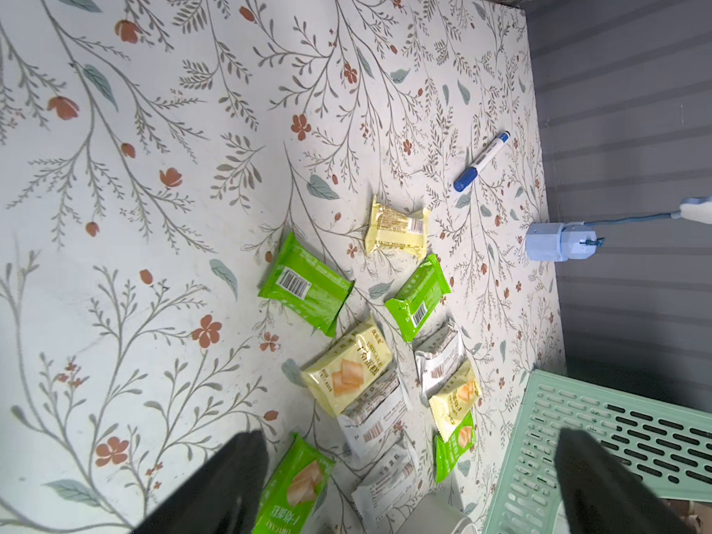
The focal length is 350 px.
**To drag a selection box from the center of the white packet located at (439,353) to the center of the pale yellow pillow-shaped foil packet located at (397,231) in top-origin pixel coordinates, would the y displacement be negative or positive?**
Negative.

**With y measured downward from the top of the image, whose center has the higher y number, the pale yellow pillow-shaped foil packet located at (397,231) or the white packet located at (439,353)?**
The white packet.

